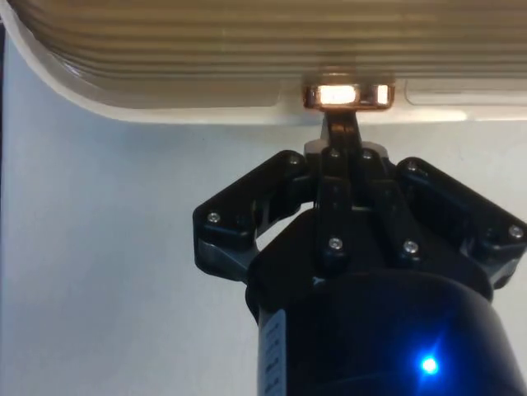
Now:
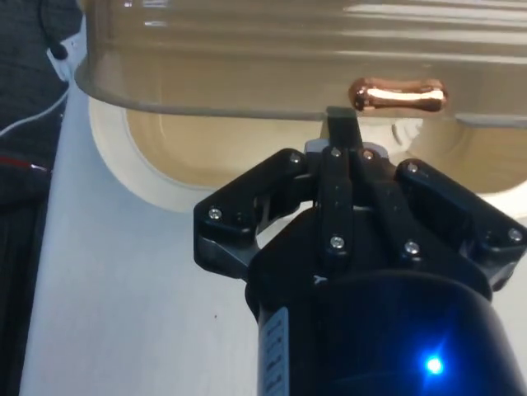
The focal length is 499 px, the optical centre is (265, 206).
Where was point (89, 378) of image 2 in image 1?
[68, 308]
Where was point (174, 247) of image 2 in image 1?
[145, 170]
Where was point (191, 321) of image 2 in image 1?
[171, 248]
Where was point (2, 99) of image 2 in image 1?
out of view
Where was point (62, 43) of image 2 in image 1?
out of view
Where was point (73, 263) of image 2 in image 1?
[35, 190]
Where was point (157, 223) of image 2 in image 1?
[124, 144]
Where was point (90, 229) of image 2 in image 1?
[49, 152]
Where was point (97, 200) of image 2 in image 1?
[53, 118]
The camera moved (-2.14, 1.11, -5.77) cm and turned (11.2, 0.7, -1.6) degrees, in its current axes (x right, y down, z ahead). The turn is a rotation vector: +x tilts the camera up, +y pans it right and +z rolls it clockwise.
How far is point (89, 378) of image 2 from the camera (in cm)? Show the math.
In image 1: (68, 308)
Lens distortion: small
Without the rotation = (68, 308) rotated by (-11.2, -0.7, 1.6) degrees = (44, 410)
Disparity in x = 44 - 89 = -45 px
Pixels from centre = 44 - 265 = -221 px
Depth = (focal length * move right - pixels from centre * move ahead) / disparity = (499 * (-2.14) - (-221) * (-5.77)) / (-45) = (-1067.86 - 1275.17) / (-45) = -2343.03 / (-45) = 52.1 cm
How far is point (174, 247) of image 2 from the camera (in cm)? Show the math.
In image 1: (145, 170)
Lens distortion: small
Without the rotation = (145, 170) rotated by (-11.2, -0.7, 1.6) degrees = (138, 264)
Disparity in x = 138 - 174 = -36 px
Pixels from centre = 138 - 265 = -127 px
Depth = (focal length * move right - pixels from centre * move ahead) / disparity = (499 * (-2.14) - (-127) * (-5.77)) / (-36) = (-1067.86 - 732.79) / (-36) = -1800.65 / (-36) = 50.0 cm
